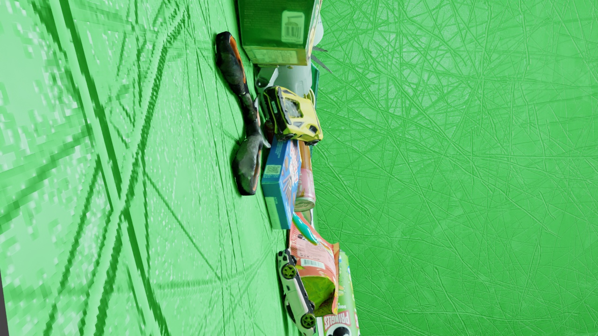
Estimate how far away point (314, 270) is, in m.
0.708
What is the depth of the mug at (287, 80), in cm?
65.3
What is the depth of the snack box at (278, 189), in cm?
60.6
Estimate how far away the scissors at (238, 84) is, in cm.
45.4
